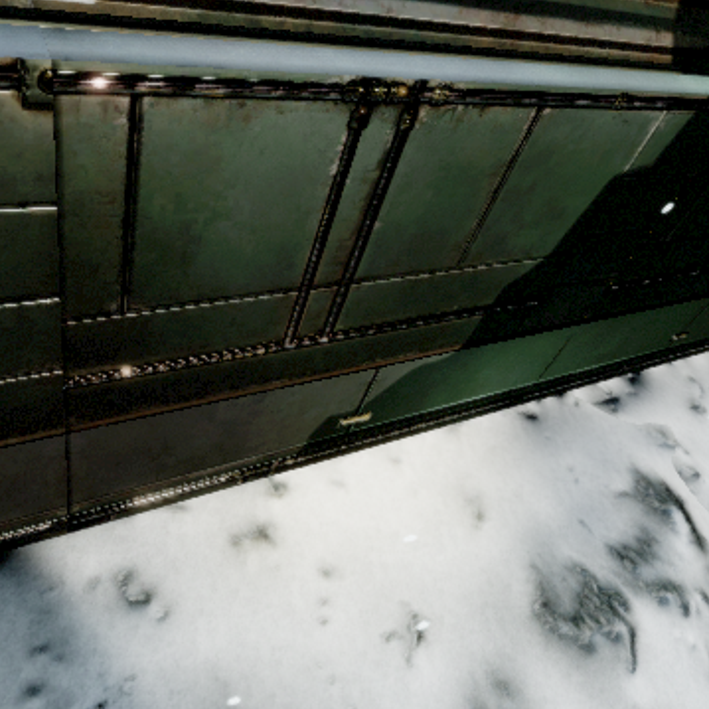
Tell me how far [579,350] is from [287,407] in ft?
8.76

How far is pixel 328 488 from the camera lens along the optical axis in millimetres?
4490

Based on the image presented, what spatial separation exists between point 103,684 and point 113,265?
2281 mm

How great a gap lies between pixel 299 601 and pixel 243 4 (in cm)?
325

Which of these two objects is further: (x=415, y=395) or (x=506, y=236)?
(x=415, y=395)

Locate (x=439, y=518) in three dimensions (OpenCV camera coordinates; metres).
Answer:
(0.60, 1.15, 4.62)

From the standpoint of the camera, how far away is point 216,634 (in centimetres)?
367

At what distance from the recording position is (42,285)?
2.28 m

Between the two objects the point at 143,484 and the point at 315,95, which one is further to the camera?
the point at 143,484

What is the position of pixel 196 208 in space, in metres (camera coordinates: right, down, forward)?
(-0.60, -0.56, 2.33)

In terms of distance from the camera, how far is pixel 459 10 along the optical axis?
263cm

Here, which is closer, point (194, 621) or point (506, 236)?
point (506, 236)

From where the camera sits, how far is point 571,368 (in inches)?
214

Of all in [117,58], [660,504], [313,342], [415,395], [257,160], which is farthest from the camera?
[660,504]

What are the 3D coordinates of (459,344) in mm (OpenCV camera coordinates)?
(680, -80, 4158)

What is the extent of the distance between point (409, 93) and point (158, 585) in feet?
9.93

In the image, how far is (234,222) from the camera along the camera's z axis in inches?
97.0

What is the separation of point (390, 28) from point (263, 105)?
0.73 meters

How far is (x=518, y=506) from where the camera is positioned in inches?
193

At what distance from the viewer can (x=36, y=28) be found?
5.84 feet

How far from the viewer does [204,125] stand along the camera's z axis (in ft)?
6.79

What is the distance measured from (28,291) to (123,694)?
2.24m

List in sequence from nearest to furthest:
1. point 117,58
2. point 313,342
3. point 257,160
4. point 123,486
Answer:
point 117,58, point 257,160, point 313,342, point 123,486
